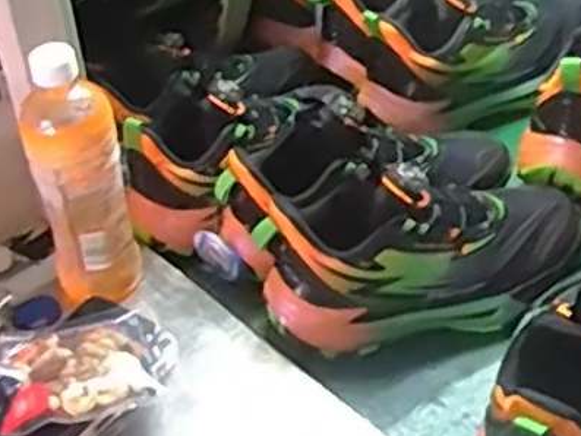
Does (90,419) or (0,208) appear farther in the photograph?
(0,208)

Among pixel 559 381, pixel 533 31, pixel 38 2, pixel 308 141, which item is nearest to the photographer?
pixel 559 381

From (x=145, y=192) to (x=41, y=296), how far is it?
0.409ft

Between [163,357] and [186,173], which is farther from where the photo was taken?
[186,173]

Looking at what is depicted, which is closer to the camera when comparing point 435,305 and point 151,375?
point 151,375

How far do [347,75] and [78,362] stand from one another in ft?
1.402

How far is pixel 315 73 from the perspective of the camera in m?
0.919

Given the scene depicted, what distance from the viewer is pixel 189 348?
678 mm

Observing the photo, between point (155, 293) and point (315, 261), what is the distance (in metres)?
0.139

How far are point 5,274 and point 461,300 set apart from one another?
356 millimetres

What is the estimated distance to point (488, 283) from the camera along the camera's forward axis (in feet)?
2.268

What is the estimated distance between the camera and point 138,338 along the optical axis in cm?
62.8

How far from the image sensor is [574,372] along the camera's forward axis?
0.573 meters

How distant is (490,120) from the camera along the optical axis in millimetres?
889

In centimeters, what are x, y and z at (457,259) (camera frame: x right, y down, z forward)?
(11.8, 2.9, 67.6)

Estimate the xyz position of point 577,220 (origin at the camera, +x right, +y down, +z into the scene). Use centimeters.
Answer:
(22.1, 0.1, 73.9)

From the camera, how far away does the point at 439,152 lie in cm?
76.9

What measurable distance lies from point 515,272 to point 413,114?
21.9cm

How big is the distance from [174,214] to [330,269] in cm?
16.6

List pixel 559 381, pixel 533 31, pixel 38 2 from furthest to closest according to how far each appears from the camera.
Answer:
1. pixel 533 31
2. pixel 38 2
3. pixel 559 381

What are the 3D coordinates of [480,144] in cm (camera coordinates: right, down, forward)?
(16.1, -6.3, 80.1)

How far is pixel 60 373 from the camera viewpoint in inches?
23.57

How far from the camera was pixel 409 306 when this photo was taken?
67.5 centimetres
